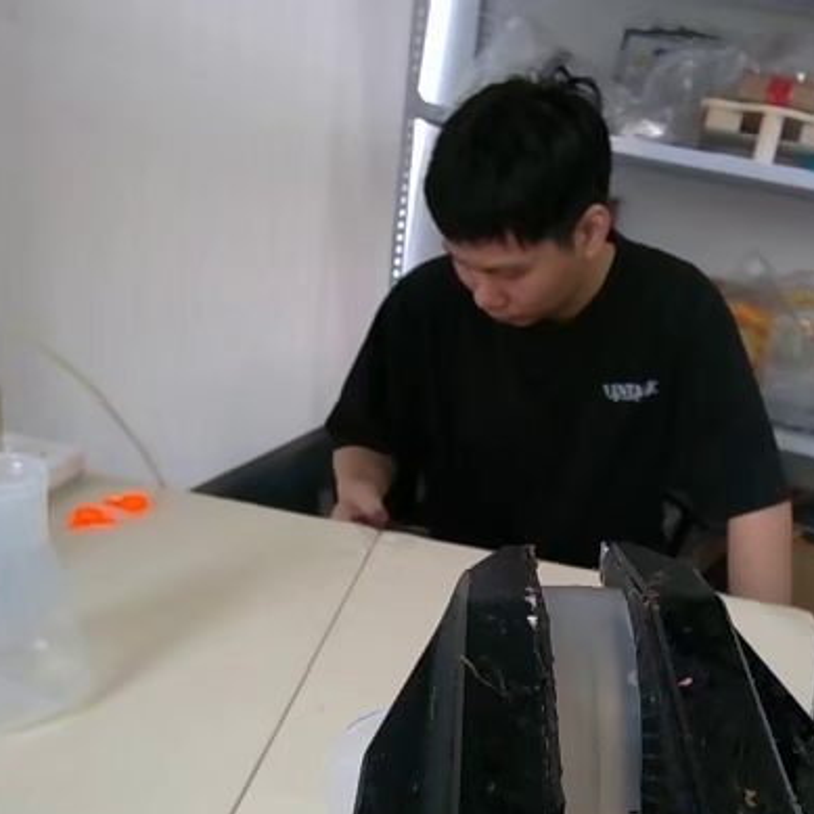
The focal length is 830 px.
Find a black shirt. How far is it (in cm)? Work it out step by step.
Position in the image: (549, 434)
Edges: (371, 449), (744, 353)
Size in pixels = √((744 − 371)² + (449 − 353)²) = 385 px
Actual size ≈ 47.9 cm
Distance = focal length × actual size ÷ size in pixels = 830 × 47.9 ÷ 385 = 103.3 cm
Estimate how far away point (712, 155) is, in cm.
140.7
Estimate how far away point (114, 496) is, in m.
0.70
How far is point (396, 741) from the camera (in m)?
0.07
